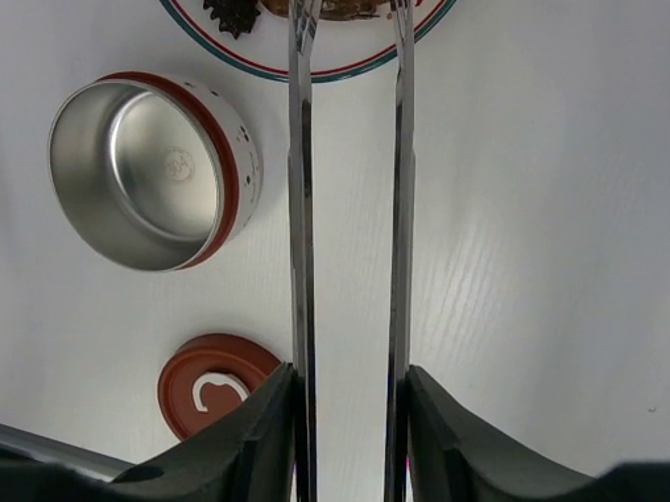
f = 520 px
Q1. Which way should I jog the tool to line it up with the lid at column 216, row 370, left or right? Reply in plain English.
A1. Horizontally, the lid at column 216, row 370 is offset from the gripper to the left.

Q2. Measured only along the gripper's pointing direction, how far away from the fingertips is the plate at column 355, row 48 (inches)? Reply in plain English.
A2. The plate at column 355, row 48 lies ahead of the gripper tips, along the gripper axis, by 7.9 in.

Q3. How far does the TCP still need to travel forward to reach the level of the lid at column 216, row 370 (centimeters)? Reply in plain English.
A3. The forward offset of the lid at column 216, row 370 from the gripper's fingertips along the gripper's pointing direction is 13.1 cm.

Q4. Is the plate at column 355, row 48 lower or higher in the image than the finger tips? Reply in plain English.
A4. The plate at column 355, row 48 is higher in the image.

